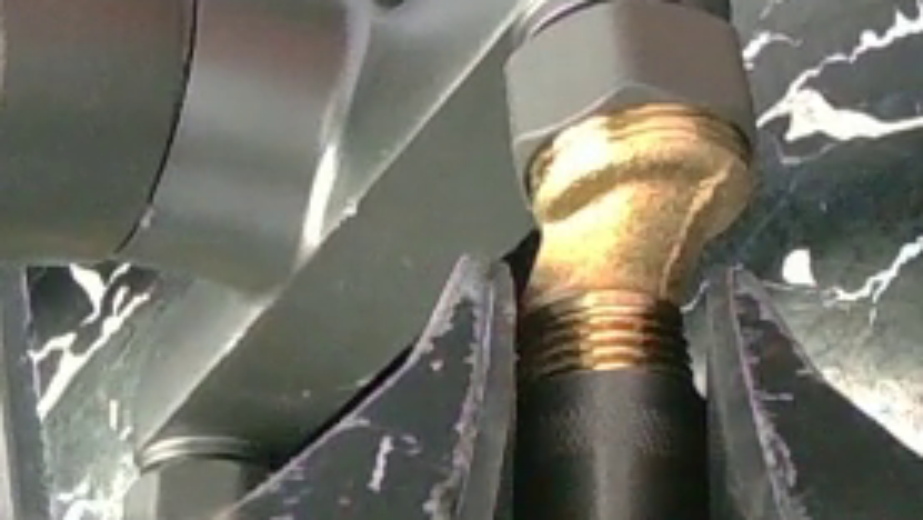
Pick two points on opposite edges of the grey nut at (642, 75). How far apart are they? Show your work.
Actual size ≈ 2.7 cm
Edges: (507, 98), (741, 60)
Size in pixels = √((741 - 507)² + (98 - 60)²) = 237 px
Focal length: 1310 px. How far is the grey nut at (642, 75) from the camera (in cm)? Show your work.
Depth = focal length · actual size / size in pixels = 1310 · 2.7 / 237 = 14.9 cm
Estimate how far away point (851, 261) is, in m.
0.210
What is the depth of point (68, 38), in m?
0.173
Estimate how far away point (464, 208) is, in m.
0.190
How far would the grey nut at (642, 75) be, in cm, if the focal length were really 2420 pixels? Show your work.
Depth = focal length · actual size / size in pixels = 2420 · 2.7 / 237 = 27.6 cm
